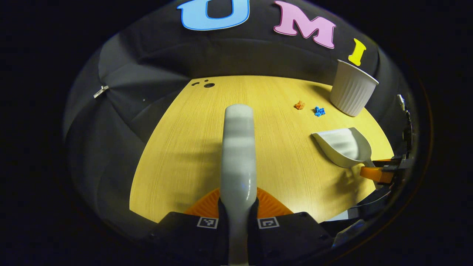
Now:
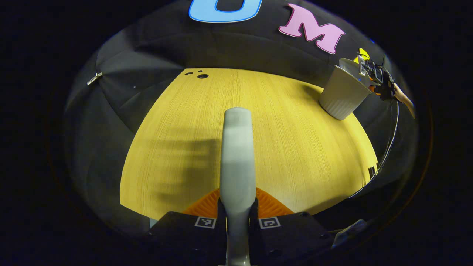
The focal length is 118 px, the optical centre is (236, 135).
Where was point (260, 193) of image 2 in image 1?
on the gripper
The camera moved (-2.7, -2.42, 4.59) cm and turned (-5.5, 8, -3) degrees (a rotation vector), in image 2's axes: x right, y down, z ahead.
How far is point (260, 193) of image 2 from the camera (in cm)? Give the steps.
Same point in image 1: it moves with the camera, so can't triangulate
Estimated depth ≈ 11.6 cm
